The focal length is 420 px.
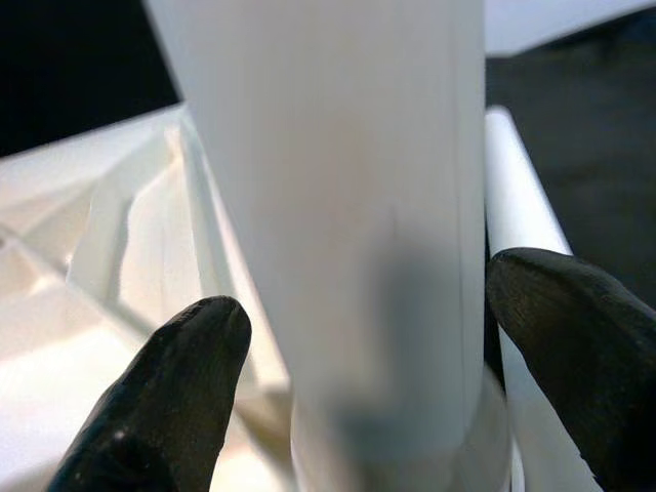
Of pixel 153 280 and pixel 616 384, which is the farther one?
pixel 153 280

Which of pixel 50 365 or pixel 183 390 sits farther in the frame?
pixel 50 365

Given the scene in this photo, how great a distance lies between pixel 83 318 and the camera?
211 millimetres

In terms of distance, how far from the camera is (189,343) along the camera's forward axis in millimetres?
75

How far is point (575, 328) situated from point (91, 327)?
8.27 inches

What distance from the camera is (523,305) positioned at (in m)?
0.089

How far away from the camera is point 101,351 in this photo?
18.7 cm

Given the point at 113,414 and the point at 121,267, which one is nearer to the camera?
the point at 113,414

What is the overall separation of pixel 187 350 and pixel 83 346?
153 millimetres

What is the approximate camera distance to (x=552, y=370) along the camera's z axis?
0.080 metres

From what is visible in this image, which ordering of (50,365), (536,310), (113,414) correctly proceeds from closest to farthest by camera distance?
1. (113,414)
2. (536,310)
3. (50,365)

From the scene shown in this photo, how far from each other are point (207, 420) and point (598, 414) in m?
0.067

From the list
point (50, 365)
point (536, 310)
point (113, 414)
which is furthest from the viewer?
point (50, 365)

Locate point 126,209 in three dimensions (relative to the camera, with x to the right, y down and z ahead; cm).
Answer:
(-15.9, -2.6, 31.7)

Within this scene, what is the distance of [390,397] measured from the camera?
11.0 cm

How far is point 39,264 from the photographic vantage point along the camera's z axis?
0.873 feet

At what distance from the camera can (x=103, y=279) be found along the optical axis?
0.788ft

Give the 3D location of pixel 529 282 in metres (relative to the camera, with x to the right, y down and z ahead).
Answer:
(0.041, 0.008, 0.086)

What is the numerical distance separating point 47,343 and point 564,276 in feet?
0.737

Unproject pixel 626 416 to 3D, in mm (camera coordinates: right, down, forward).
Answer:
(44, 26, 61)

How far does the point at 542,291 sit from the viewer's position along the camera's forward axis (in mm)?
82

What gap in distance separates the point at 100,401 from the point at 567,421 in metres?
0.081
